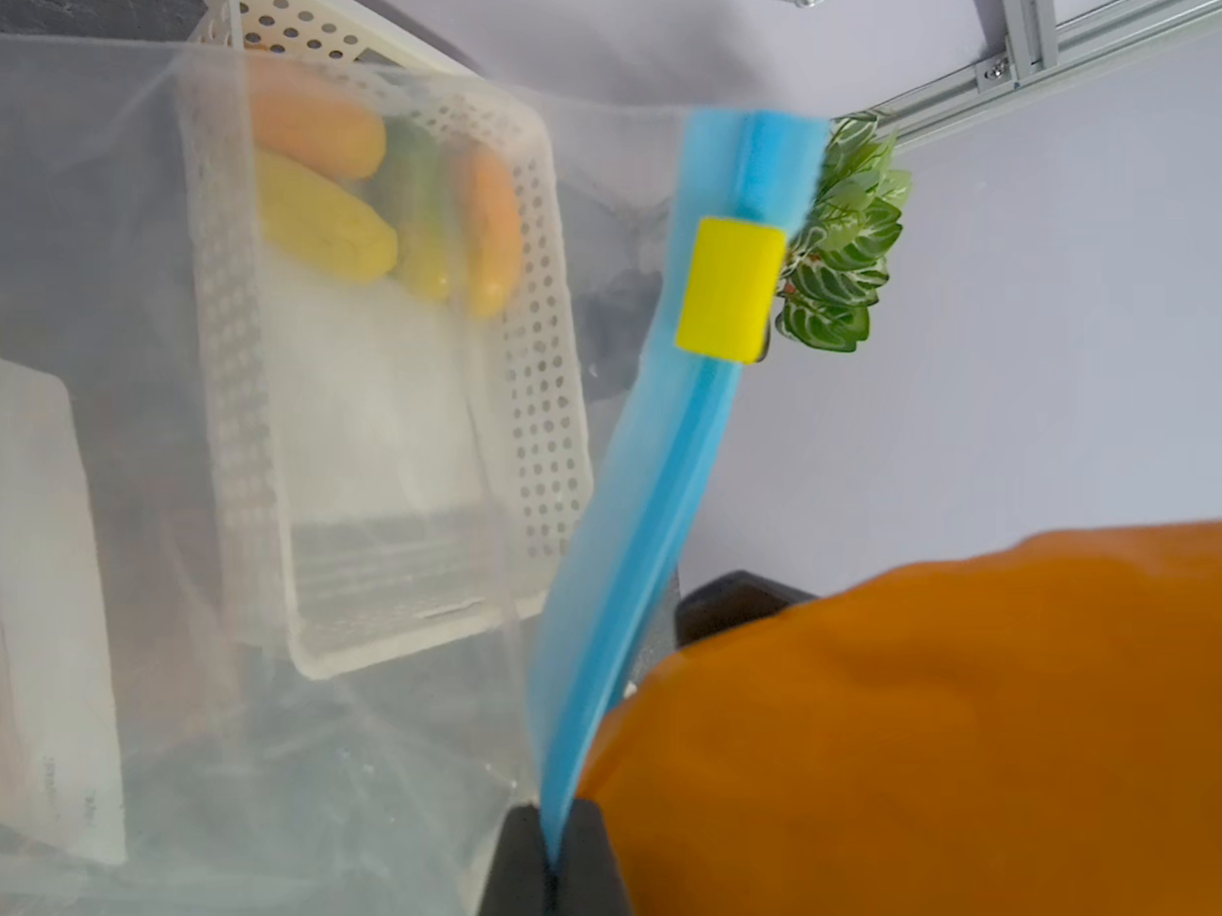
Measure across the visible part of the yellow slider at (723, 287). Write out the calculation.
Actual span ≈ 1.3 cm
Endpoints: (689, 280), (772, 299)
Span in pixels = √((772 − 689)² + (299 − 280)²) = 85 px
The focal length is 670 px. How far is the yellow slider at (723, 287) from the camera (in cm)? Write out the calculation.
Depth = focal length × actual span ÷ span in pixels = 670 × 1.3 ÷ 85 = 10.2 cm
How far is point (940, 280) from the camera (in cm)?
65.8
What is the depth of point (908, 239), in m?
0.68
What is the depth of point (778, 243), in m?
0.10
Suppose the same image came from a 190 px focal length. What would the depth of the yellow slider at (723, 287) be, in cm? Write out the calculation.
Depth = focal length × actual span ÷ span in pixels = 190 × 1.3 ÷ 85 = 2.9 cm
